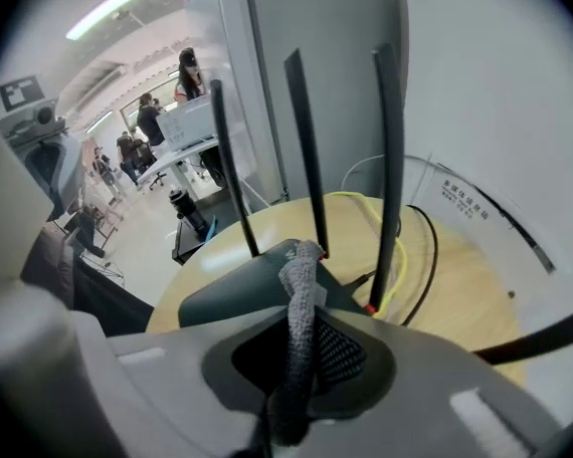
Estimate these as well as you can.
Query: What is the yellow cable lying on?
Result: The light wooden tabletop
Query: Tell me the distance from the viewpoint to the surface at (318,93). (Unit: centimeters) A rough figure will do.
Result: approx. 27 cm
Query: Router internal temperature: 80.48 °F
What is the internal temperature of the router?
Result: 80.48 °F
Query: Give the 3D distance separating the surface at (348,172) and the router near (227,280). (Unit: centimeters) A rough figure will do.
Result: approx. 48 cm
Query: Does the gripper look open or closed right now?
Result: I can't tell for certain, because its jaws aren't clearly visible in this view.
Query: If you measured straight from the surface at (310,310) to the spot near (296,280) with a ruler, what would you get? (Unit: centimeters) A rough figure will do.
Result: approx. 2 cm
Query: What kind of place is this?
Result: It looks like an indoor workspace or lab, with several people in the background.
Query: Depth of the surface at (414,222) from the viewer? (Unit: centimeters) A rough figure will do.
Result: approx. 22 cm
